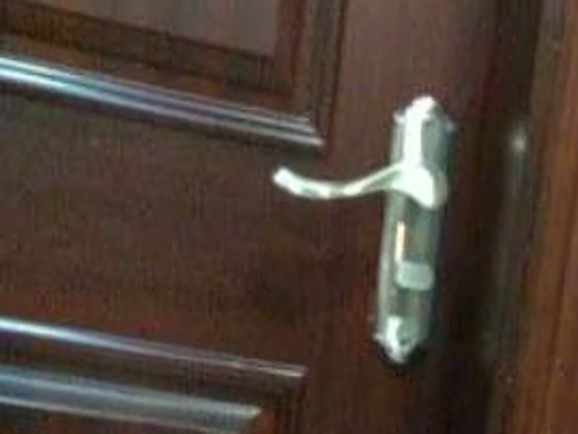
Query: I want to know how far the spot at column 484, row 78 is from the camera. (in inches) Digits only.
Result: 20.9
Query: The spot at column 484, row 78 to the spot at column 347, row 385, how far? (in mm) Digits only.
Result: 207
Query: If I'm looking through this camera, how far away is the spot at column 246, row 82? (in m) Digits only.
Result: 0.537
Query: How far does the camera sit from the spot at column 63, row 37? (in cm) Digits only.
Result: 53.8
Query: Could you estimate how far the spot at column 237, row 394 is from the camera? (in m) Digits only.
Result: 0.548
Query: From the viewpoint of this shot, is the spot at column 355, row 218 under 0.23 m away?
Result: no
